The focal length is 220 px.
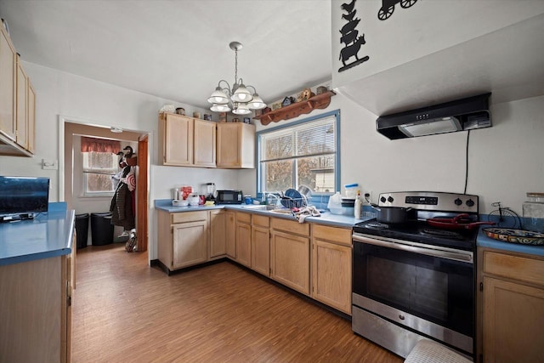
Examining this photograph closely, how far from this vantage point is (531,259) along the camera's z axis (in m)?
1.14

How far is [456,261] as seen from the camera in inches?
51.6

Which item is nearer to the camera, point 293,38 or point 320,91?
point 293,38

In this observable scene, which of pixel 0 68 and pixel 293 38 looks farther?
pixel 293 38

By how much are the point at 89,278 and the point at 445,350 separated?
3644 millimetres

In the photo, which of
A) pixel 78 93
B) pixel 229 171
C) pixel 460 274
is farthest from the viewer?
pixel 229 171

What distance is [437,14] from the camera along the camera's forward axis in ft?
3.38

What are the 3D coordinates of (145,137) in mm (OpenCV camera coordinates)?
(-2205, -772, 3832)

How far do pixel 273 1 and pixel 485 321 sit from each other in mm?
2446

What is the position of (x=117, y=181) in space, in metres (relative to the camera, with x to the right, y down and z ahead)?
(-3.34, 0.00, 4.75)

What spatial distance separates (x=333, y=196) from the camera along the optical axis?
8.32 feet

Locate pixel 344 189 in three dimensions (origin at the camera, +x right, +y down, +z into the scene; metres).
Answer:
(0.84, 0.09, 2.54)

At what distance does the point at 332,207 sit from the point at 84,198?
495 centimetres

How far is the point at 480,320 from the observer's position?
50.5 inches

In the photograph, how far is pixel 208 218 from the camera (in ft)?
10.5

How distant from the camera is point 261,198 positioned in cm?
370

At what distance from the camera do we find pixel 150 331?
180 centimetres

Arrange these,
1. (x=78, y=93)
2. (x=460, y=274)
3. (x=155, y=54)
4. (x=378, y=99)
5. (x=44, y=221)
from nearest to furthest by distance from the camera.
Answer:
1. (x=460, y=274)
2. (x=378, y=99)
3. (x=44, y=221)
4. (x=155, y=54)
5. (x=78, y=93)

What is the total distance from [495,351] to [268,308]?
5.29 ft

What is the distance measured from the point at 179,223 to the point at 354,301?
7.44ft

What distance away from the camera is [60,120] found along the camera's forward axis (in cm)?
260

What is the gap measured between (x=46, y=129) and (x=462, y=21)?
378 cm

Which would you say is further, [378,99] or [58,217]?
[58,217]
